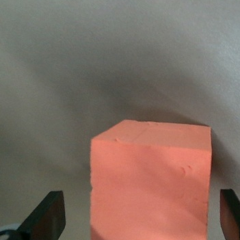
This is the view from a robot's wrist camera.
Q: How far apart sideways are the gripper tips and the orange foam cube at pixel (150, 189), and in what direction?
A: Right: 0.6 cm
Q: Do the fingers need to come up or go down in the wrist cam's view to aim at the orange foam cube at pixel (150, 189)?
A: Up
